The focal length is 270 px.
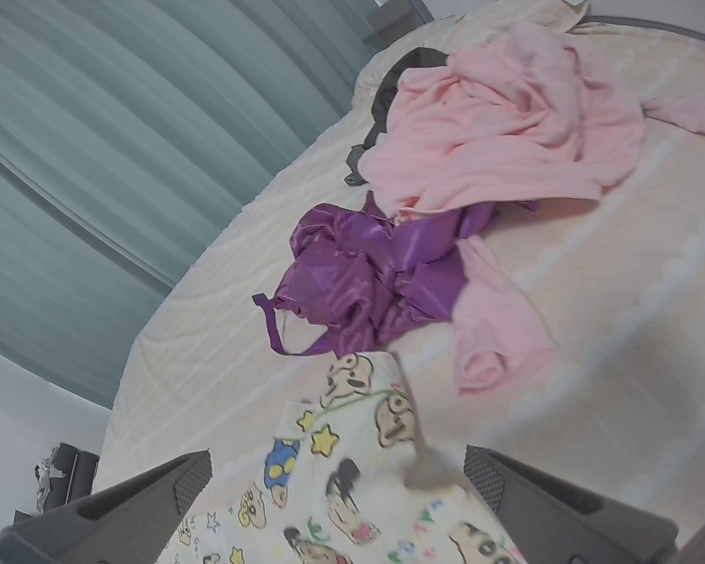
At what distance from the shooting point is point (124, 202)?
1034 mm

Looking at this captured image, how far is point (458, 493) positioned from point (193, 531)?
303 millimetres

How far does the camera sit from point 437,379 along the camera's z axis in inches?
7.24

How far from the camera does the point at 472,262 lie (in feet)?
0.661

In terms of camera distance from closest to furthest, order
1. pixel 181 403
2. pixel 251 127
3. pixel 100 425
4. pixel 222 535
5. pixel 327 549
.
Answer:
1. pixel 327 549
2. pixel 222 535
3. pixel 181 403
4. pixel 251 127
5. pixel 100 425

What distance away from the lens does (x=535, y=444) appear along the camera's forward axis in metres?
0.123

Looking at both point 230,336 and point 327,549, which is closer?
point 327,549

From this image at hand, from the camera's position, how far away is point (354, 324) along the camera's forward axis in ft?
0.683

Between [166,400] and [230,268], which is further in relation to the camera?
[230,268]

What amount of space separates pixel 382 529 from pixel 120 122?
1.536 m

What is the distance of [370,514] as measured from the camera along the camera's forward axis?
0.383 feet

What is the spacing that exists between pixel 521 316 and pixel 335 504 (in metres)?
0.168

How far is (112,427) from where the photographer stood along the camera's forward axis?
2.140 ft

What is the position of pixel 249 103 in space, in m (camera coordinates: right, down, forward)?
(-0.426, -0.789, 1.031)

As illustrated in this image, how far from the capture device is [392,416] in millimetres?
167

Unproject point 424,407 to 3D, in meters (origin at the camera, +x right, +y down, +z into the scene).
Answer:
(0.053, 0.088, 0.176)

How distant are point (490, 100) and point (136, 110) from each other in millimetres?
1356

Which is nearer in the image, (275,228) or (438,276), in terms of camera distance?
(438,276)

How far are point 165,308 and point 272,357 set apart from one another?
0.900m

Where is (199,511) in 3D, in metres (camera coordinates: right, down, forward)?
(-0.179, 0.267, 0.219)

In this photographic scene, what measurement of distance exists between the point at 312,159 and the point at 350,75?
763 millimetres

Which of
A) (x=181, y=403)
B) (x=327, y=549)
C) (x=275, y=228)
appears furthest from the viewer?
(x=275, y=228)

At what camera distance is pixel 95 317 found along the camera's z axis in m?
1.222
